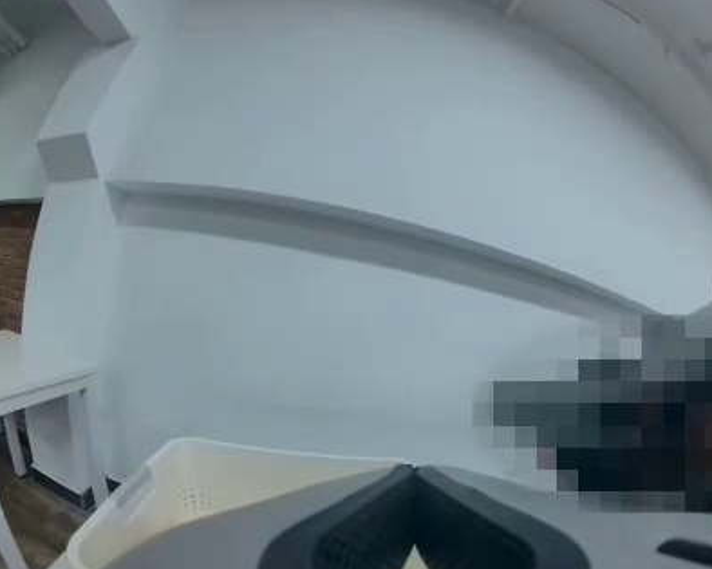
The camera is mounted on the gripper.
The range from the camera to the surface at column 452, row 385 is 107.1 centimeters.
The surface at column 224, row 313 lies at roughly 108.7 centimeters from the camera.
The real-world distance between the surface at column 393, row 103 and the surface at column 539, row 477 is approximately 144.9 centimeters.
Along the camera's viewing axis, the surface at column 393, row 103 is 108.8 centimeters out.
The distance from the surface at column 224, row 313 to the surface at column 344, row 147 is 79.1 centimeters.
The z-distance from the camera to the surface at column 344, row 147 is 104.8 centimeters.
